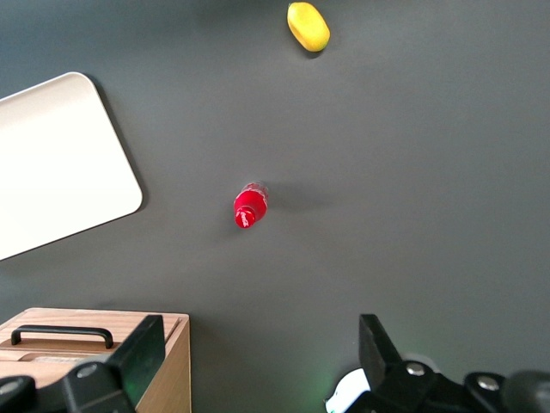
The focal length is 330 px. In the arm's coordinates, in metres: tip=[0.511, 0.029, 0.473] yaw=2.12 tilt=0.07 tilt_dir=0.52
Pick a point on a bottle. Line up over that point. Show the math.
Bottle: at (248, 208)
Spot straight below the gripper: (275, 184)
Offset right in the picture: about -0.034 m
Offset up in the picture: about -0.011 m
Picture right, in the arm's axes = (cos(yaw), sin(yaw)) = (cos(2.12), sin(2.12)) = (-0.522, 0.853)
Picture up, in the arm's axes = (-sin(yaw), cos(yaw)) = (-0.853, -0.522)
Move = offset right * picture right + offset up * picture up = -0.034 * (-0.522, 0.853) + (-0.011) * (-0.853, -0.522) = (0.027, -0.023) m
Goal = tip + move = (0.511, 0.029) + (0.027, -0.023) = (0.538, 0.006) m
Length of the move = sqrt(0.027^2 + (-0.023)^2) = 0.035 m
Lined up to begin with (within 0.02 m)? 0.035 >= 0.02, so no
